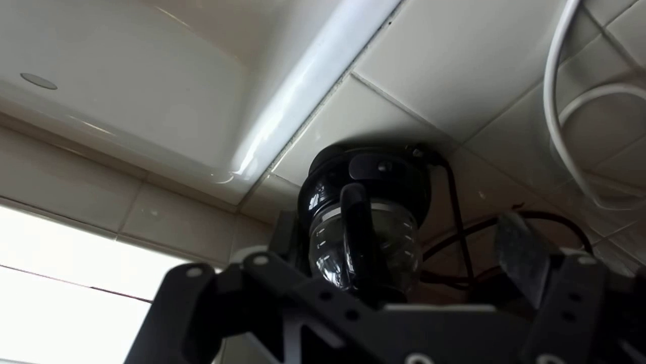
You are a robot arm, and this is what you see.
When you look at this photo, can you tell me which of the two, the point at (x=124, y=221) or the point at (x=257, y=242), is positioned farther away from the camera that took it?
point at (x=257, y=242)
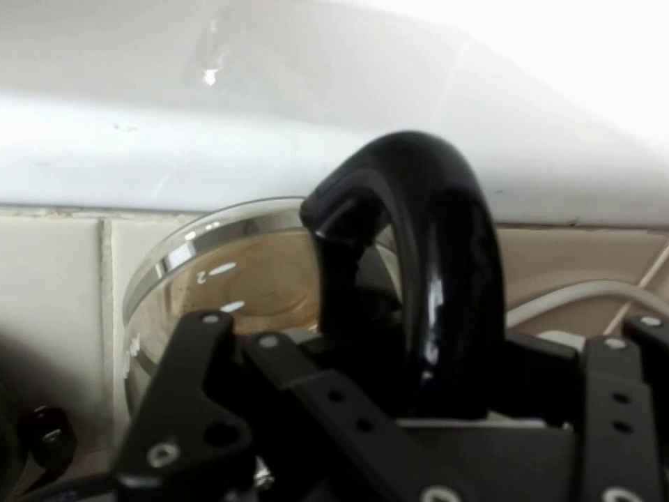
When you look at this photo, can you tell me which of the two, the black handle located at (x=454, y=279) or the point at (x=578, y=268), is positioned farther away from the camera that took it?
point at (x=578, y=268)
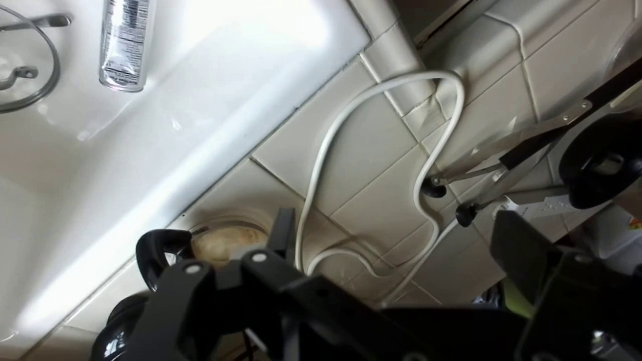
When you look at this photo, can you tell me which of the two, the coffee jar located at (x=218, y=243) or the point at (x=318, y=239), is positioned farther away from the camera that took it?
point at (x=318, y=239)
